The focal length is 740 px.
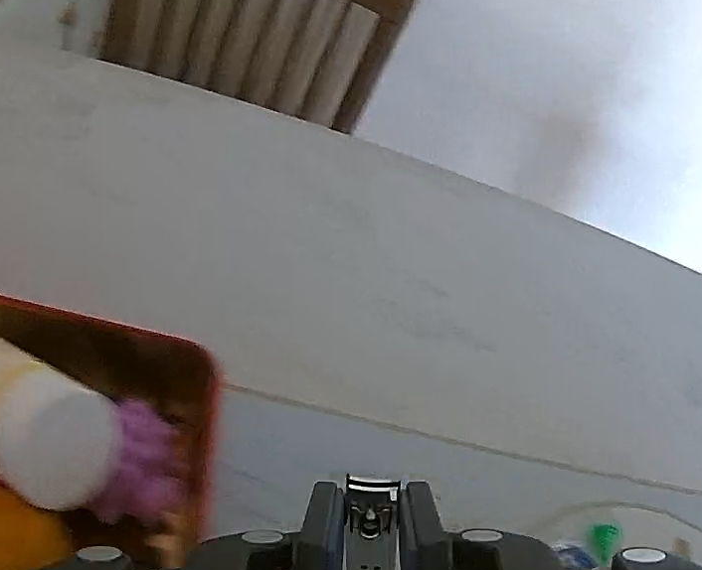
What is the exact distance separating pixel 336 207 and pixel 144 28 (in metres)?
0.746

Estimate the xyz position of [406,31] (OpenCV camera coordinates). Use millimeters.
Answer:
(91, -430, 1205)

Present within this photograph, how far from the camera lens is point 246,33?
1.147m

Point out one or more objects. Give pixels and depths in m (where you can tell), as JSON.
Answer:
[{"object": "white bottle", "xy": [18, 410], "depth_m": 0.226}, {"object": "white table", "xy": [377, 278], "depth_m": 0.497}, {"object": "silver nail clipper", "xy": [371, 539]}, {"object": "wooden chair", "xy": [258, 9], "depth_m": 1.125}, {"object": "red tin box", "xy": [199, 356], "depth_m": 0.307}]

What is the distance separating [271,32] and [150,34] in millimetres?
197

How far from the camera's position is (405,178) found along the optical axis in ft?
2.006

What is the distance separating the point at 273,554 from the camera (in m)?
0.099

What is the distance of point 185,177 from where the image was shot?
1.662 ft

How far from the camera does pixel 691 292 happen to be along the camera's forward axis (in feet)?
2.148

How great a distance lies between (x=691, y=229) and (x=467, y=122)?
54.9 centimetres

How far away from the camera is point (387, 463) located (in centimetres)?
38.0

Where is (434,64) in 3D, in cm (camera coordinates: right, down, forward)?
(14.2, -38.4, 124.2)

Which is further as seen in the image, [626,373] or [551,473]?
[626,373]

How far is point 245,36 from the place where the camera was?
115.0 cm

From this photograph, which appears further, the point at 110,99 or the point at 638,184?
the point at 638,184

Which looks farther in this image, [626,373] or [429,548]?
[626,373]

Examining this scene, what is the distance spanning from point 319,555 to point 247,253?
0.378 meters

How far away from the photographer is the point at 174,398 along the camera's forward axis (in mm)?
323
